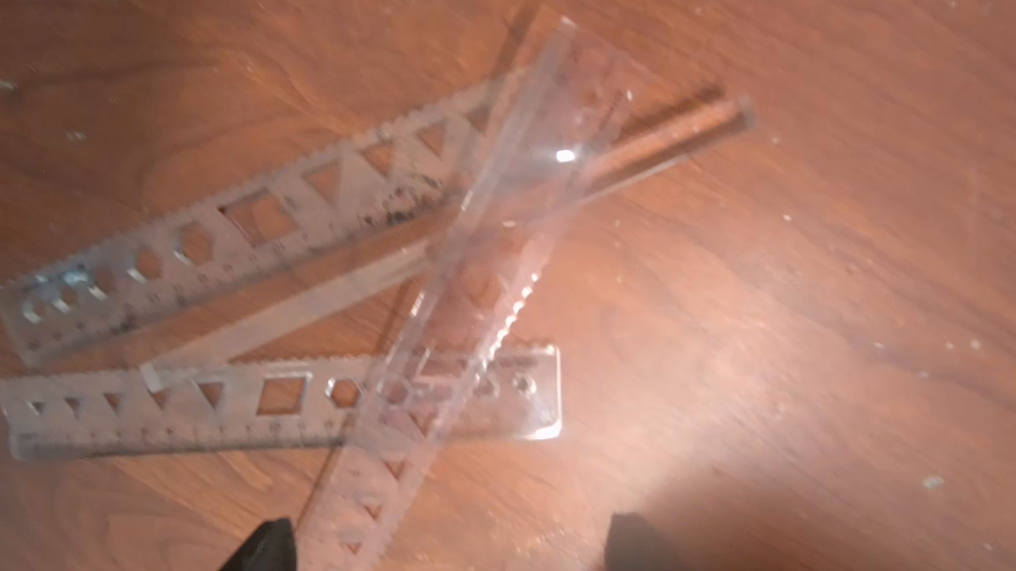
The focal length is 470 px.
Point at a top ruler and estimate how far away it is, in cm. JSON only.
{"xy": [384, 176], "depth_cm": 16.0}
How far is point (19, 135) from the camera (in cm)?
16.8
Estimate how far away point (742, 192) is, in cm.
15.3
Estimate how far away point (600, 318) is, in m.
0.163
